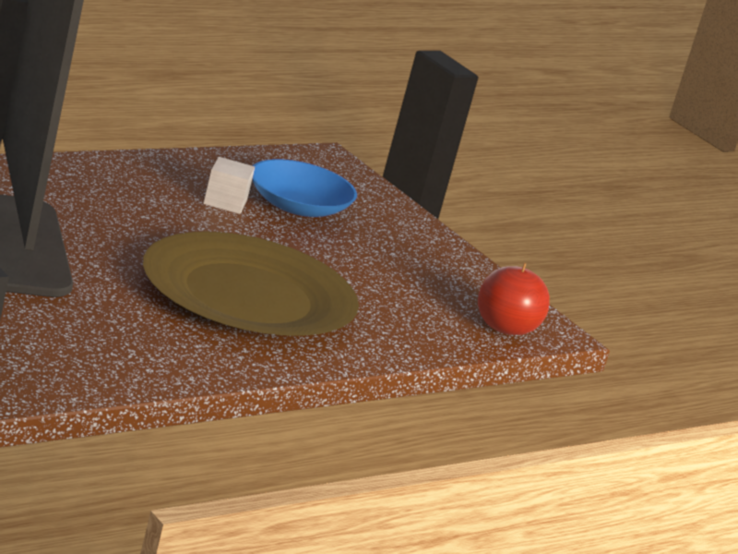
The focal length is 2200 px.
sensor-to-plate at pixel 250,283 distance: 2.37 m
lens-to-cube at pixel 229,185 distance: 2.54 m
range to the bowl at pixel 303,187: 2.65 m
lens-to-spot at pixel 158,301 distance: 2.29 m
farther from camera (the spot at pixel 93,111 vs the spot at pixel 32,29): the spot at pixel 93,111
